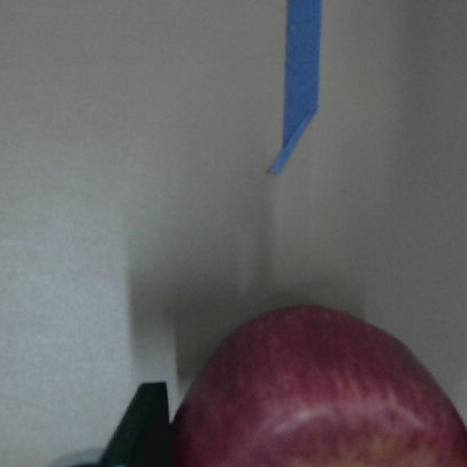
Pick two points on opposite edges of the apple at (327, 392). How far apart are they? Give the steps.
Actual span ≈ 6.0 cm
Edges: (188, 392), (442, 392)
Apparent span = 442 - 188 = 254 px
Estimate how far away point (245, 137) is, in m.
0.155
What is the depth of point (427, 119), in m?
0.159
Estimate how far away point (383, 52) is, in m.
0.155
